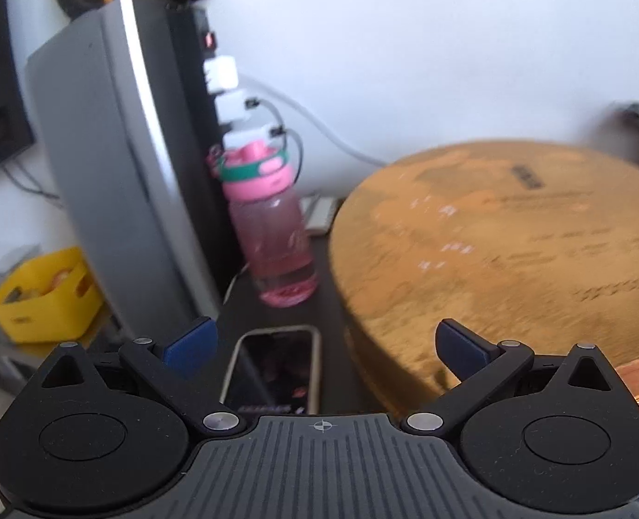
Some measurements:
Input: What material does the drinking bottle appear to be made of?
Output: The bottle appears to be made of translucent plastic.
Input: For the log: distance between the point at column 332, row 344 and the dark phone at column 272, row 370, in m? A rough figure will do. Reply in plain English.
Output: Straight-line distance, the point at column 332, row 344 to the dark phone at column 272, row 370: 0.06 meters.
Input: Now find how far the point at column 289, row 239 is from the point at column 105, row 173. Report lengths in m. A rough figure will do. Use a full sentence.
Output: The point at column 289, row 239 lies at a distance from the point at column 105, row 173 of about 0.25 meters.
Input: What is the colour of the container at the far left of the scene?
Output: The container is yellow.
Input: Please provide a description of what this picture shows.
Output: The picture shows a two-fingered gripper in front of a dark surface holding a smartphone and a pink bottle, with a large round brown object to the right, a tall grey and black object to the left, and a yellow container at the far left.
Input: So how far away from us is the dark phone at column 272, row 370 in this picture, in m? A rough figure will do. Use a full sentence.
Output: The distance between the lens and the dark phone at column 272, row 370 is 0.29 meters.
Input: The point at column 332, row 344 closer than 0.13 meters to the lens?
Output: No
